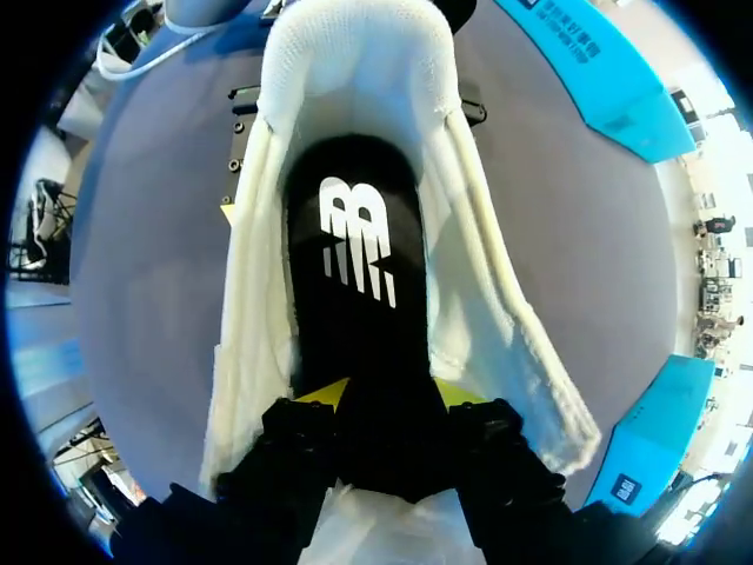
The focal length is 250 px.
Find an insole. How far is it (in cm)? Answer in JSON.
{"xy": [354, 212], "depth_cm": 10.2}
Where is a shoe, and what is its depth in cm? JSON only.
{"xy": [370, 277], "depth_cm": 10.4}
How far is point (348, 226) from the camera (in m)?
0.102
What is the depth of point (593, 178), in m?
0.185
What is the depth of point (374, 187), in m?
0.102
